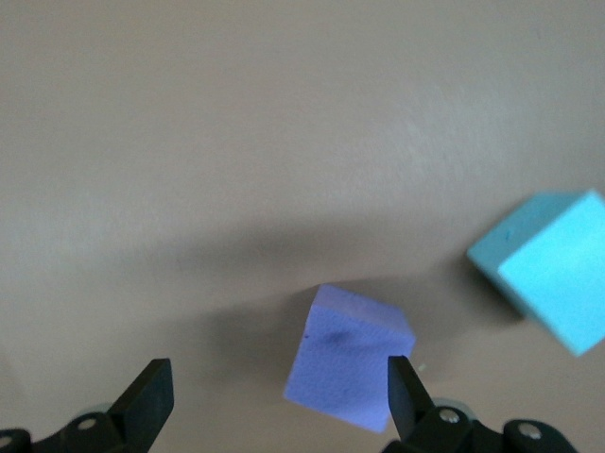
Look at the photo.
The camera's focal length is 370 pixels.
If this photo were turned upside down, would the light blue block at pixel (553,269) show up to the right or left of the purple block at pixel (348,358)?
left
After giving the photo a quarter turn to the left, is the gripper below or above the light blue block at pixel (553,269)?
below
